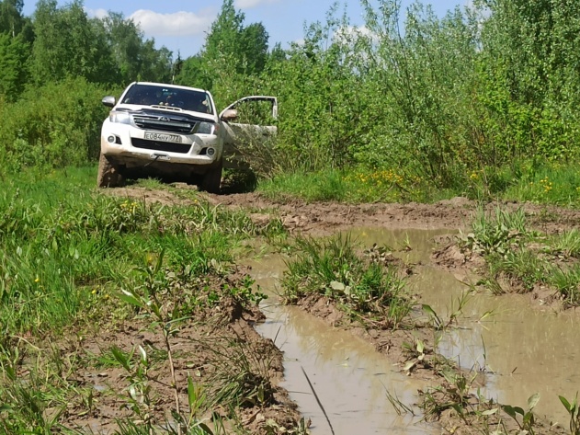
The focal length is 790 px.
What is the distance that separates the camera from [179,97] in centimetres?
1303

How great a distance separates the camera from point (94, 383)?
3.93 meters

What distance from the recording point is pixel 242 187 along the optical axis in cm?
1456

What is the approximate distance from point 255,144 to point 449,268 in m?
7.69

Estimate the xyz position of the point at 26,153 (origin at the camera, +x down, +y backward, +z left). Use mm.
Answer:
(-1209, -14578, 4945)

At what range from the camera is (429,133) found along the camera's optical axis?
37.4 ft

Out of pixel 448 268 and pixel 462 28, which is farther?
pixel 462 28

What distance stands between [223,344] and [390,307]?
4.55 feet

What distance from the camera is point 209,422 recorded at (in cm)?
337

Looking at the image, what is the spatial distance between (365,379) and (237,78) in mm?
12838

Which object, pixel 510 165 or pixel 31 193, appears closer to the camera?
pixel 31 193

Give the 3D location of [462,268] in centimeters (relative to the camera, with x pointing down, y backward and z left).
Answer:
(44, -700, -148)

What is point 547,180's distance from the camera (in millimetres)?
10785

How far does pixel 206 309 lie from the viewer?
5.12 meters

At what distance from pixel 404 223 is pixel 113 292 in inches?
198

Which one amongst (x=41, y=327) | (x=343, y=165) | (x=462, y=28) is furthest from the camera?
(x=462, y=28)

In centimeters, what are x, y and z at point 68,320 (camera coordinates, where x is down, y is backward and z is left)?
(64, -486, 138)

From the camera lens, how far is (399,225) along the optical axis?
9.65m

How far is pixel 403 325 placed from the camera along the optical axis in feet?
17.0

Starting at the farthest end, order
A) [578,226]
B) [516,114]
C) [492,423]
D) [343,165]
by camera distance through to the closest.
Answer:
[343,165] > [516,114] > [578,226] > [492,423]

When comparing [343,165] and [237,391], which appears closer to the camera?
[237,391]

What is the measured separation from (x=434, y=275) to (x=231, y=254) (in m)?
1.85

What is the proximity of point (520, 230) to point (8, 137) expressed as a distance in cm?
1583
